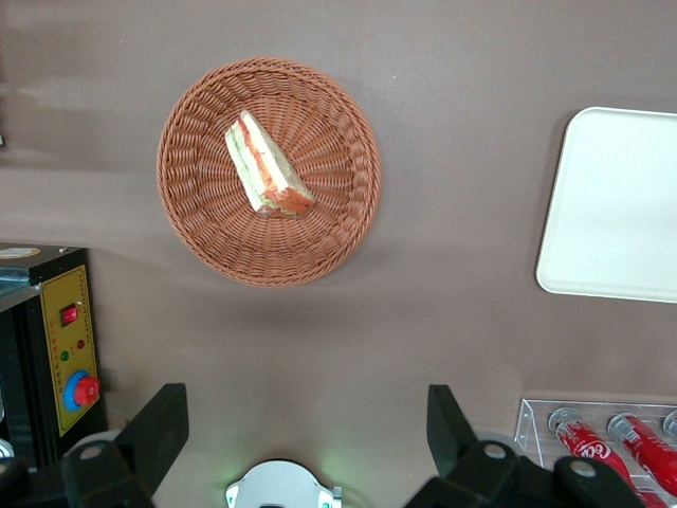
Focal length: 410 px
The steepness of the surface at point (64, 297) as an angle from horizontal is 88°.
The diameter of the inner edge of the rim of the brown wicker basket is 10.7 inches.
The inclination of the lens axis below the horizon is 76°.
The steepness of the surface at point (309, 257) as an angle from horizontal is 49°.
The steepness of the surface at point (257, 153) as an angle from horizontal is 41°.
